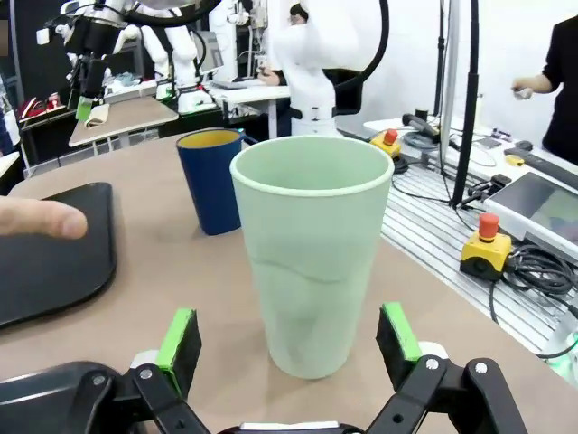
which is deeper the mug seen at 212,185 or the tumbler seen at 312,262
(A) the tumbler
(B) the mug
(B) the mug
